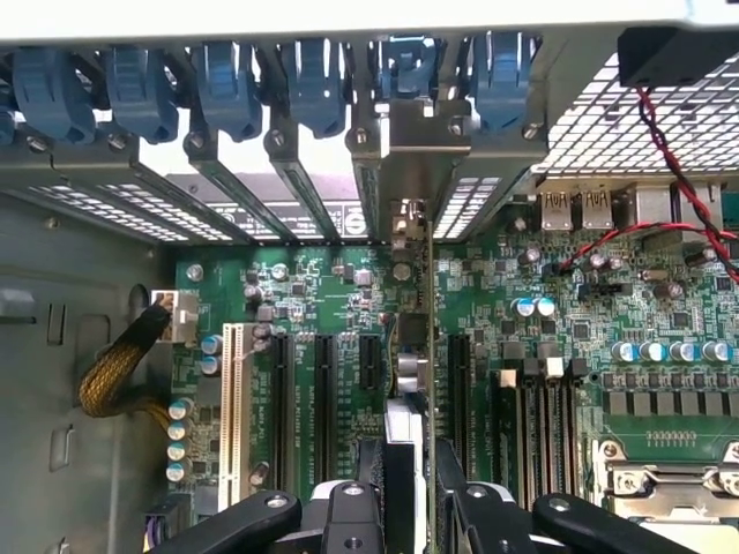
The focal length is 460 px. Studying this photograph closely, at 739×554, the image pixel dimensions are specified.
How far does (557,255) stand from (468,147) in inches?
4.88

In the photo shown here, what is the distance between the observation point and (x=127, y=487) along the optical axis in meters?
0.192

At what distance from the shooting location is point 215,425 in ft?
0.695

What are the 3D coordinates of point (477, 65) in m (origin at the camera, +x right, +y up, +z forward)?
(0.024, 0.047, 0.098)

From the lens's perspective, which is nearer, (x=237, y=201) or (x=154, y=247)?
(x=237, y=201)

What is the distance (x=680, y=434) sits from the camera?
0.203 m

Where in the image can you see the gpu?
[412, 347]

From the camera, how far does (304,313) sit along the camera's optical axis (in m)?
0.217

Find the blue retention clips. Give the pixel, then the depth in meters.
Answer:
(232, 87), 0.098 meters

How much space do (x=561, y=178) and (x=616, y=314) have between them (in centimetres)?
7.3

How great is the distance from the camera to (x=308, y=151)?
0.118 meters

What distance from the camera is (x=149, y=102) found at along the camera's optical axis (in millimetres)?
100

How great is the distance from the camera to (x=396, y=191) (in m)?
0.137

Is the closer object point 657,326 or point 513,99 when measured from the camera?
point 513,99

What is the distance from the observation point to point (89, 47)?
0.322 feet

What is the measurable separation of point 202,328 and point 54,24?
0.162m

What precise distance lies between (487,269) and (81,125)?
0.168m

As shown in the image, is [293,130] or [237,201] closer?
[293,130]

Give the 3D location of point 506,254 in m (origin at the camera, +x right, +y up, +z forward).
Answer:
(0.065, 0.013, 0.215)
